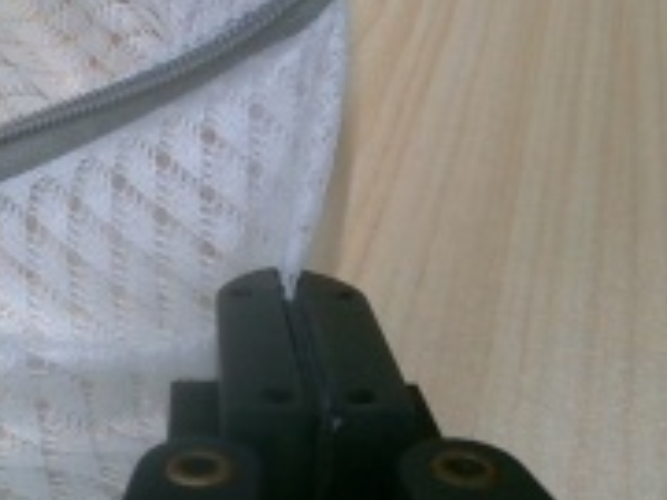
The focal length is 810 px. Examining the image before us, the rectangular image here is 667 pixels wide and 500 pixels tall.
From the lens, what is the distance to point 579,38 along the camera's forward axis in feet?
0.540

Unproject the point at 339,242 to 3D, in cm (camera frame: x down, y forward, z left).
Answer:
(-0.1, 12.0, 0.0)

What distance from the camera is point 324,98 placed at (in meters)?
0.130

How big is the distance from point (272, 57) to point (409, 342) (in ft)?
0.166

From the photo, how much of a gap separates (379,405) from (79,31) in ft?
0.357

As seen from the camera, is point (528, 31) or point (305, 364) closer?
point (305, 364)

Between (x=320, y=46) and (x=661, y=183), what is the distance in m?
0.066

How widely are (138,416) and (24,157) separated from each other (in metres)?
0.046

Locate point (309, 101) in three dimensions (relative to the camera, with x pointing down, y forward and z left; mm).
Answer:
(-23, 128, 4)

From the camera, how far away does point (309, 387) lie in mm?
81

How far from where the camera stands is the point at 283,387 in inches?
3.13

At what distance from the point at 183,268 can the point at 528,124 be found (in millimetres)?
71

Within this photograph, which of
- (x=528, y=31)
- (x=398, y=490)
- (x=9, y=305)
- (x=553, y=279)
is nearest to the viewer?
(x=398, y=490)

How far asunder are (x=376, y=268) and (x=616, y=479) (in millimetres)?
47

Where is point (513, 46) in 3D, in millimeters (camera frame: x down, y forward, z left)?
(-38, 159, -33)

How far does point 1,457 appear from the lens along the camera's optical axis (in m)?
0.101

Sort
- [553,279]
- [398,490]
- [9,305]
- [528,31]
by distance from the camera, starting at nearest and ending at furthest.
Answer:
[398,490]
[9,305]
[553,279]
[528,31]

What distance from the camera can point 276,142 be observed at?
12.4 centimetres

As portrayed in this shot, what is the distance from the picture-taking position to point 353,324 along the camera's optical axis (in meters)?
0.090

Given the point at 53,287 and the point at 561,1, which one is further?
the point at 561,1

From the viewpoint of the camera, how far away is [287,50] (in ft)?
0.438

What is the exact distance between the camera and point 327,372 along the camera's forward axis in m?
0.081

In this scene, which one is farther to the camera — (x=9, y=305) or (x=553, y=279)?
(x=553, y=279)
